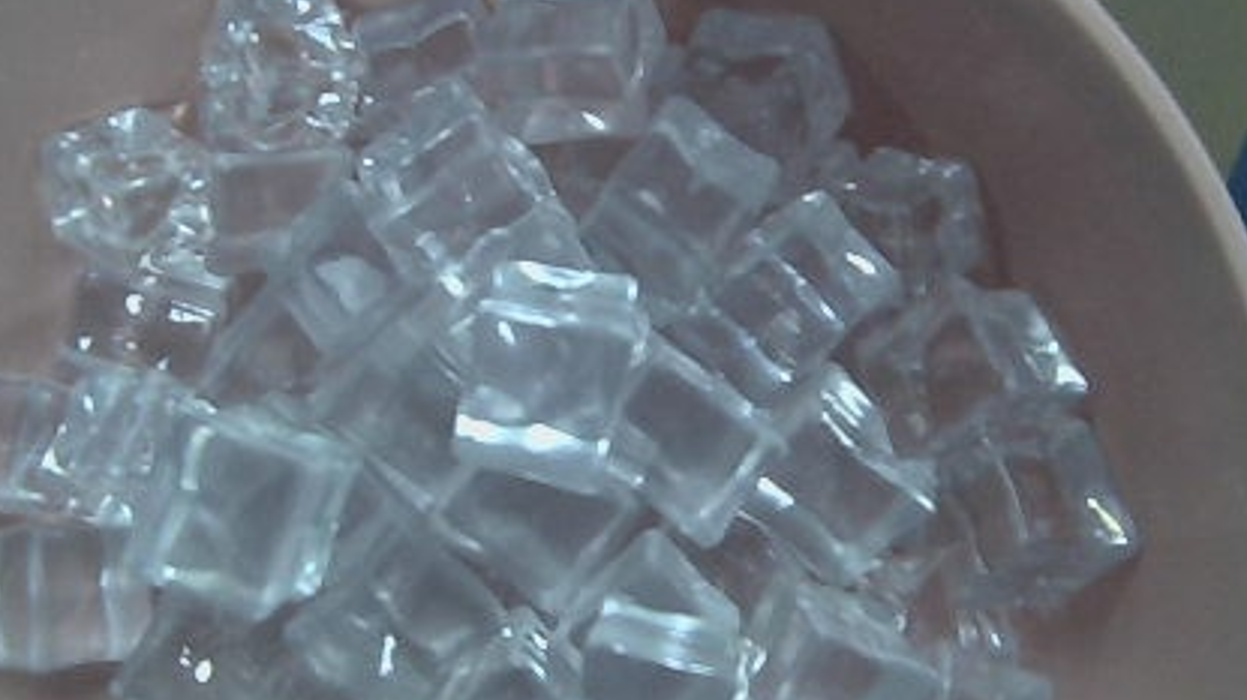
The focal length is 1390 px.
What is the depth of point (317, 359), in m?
0.213
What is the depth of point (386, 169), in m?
0.212
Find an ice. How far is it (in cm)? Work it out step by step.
Pixel: (40, 602)
Opposite edges: (51, 524), (51, 668)
Apparent span = 668 - 524 = 144 px
True span: about 2.3 cm
Distance = focal length * true span / apparent span = 1390 * 2.3 / 144 = 22.2 cm
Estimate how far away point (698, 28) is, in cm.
21.5
